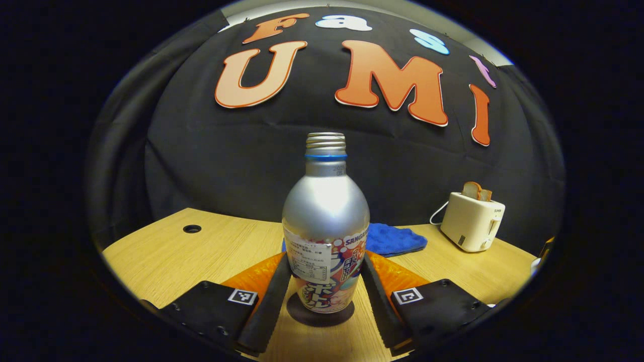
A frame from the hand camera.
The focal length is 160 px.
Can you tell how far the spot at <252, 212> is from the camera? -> It's about 44.4 centimetres away.
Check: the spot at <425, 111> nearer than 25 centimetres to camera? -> nope
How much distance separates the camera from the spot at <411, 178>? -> 43.5 centimetres.
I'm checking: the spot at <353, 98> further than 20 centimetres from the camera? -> yep
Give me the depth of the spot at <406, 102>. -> I'd estimate 35.8 centimetres.
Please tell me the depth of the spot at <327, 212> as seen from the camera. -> That's 8.5 centimetres.
